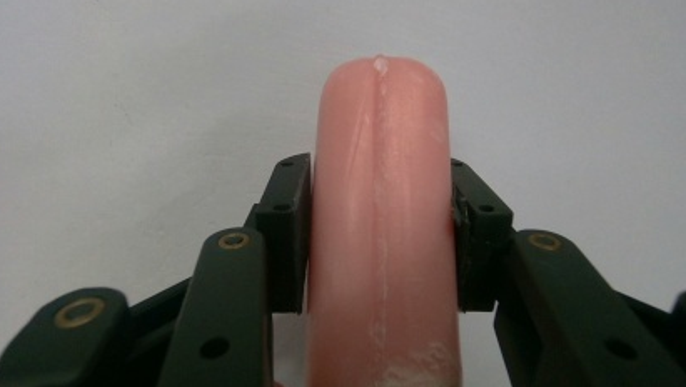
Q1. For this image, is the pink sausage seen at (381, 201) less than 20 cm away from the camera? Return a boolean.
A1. true

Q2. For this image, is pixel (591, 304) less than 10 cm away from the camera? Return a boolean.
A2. true

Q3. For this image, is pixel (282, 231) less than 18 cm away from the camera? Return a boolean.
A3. true

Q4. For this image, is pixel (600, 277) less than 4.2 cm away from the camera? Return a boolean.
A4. false

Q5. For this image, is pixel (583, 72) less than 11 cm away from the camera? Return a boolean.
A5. false

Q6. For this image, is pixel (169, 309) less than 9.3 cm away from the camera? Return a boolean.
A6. true

